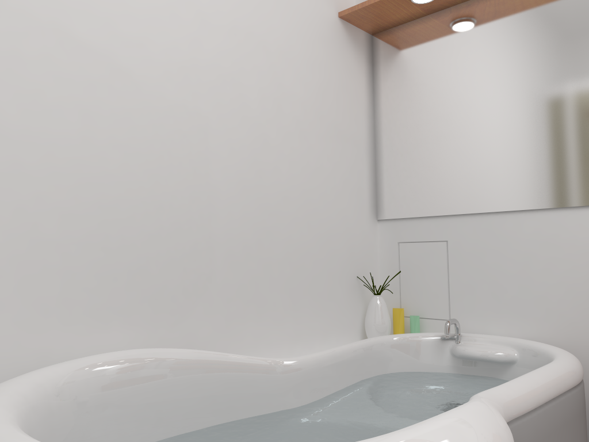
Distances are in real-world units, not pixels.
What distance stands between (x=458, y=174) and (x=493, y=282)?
18.1 inches

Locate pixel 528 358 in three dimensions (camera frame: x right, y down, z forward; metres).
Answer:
(0.81, 0.47, 1.75)

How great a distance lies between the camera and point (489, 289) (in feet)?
6.64

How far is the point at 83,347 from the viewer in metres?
1.33

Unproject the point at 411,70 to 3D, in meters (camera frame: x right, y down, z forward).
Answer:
(0.52, -0.67, 2.29)

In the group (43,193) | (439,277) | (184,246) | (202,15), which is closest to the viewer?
(43,193)

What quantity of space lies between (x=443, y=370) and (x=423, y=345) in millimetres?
119

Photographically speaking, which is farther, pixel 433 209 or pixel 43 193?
pixel 433 209

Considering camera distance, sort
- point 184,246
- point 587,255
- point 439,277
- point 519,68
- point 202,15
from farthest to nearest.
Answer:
point 439,277, point 519,68, point 587,255, point 202,15, point 184,246

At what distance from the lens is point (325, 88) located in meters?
2.15

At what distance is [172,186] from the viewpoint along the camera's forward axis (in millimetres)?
1561

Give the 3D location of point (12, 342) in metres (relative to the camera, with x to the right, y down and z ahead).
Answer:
(-0.67, 0.29, 1.21)

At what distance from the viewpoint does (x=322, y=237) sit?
82.0 inches

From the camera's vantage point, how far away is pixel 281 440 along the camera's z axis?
1250 mm

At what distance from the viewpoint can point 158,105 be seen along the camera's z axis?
5.06ft

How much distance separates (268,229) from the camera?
185cm

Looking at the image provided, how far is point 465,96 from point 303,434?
1.50m

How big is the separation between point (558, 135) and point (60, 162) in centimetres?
167

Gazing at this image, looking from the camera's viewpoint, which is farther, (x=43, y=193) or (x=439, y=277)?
(x=439, y=277)

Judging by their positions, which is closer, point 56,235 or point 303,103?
point 56,235

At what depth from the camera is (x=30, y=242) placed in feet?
4.10

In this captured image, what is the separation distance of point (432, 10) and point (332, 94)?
56 centimetres

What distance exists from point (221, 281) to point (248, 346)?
0.26 m
